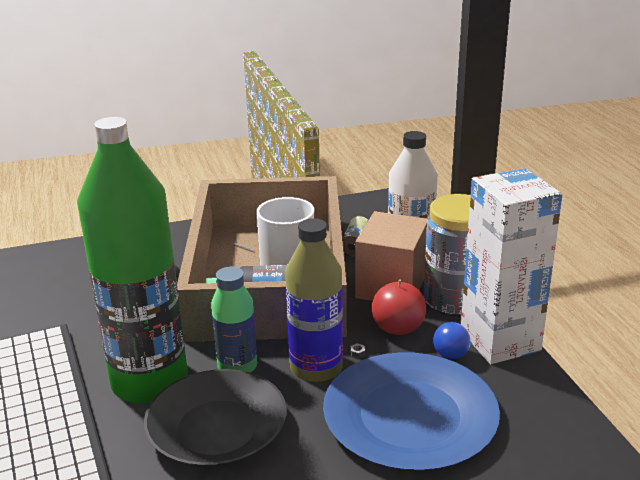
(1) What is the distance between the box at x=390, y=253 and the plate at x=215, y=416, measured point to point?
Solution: About 30.2 centimeters.
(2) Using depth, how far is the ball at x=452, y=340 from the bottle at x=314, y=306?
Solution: approx 17.2 centimeters
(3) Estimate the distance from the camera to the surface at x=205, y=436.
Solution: 87.0 centimeters.
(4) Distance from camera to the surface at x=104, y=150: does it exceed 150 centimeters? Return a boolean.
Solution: false
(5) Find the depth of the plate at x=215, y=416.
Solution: 89.7 centimeters.
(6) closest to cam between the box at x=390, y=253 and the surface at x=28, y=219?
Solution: That would be the box at x=390, y=253.
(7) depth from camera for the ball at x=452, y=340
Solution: It's about 95.5 centimeters away.
